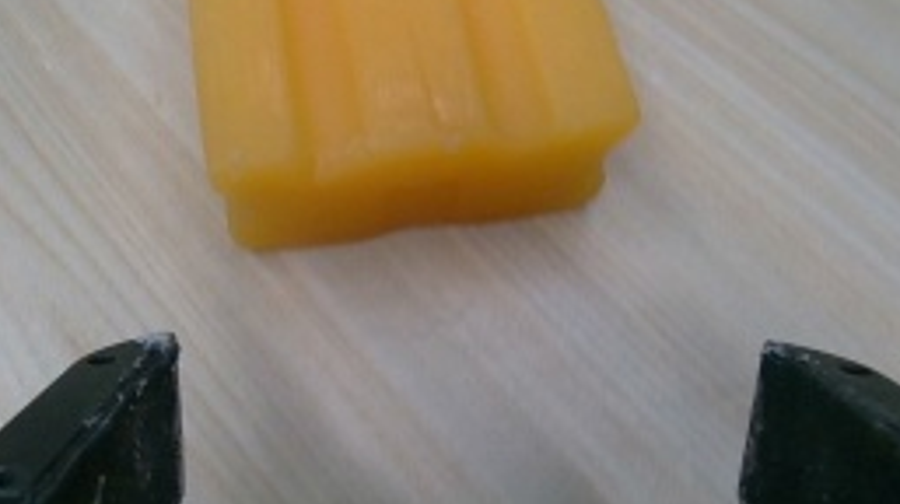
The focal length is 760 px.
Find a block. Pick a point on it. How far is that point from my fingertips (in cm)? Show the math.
Where the fingertips would meet: at (447, 365), depth ≈ 11.2 cm
Block: at (400, 61), depth ≈ 12.8 cm
Ahead = object depth - fingertip depth = 12.8 - 11.2 = 1.6 cm
Right of the fingertips ≈ -0.7 cm
Down from the fingertips ≈ -5.0 cm
Straight-line distance = √(ahead² + right² + down²) = √(1.6² + (-0.7)² + (-5.0)²) = 5.3 cm
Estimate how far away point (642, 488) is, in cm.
13.3
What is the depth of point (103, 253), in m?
0.147
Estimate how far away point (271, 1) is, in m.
0.132
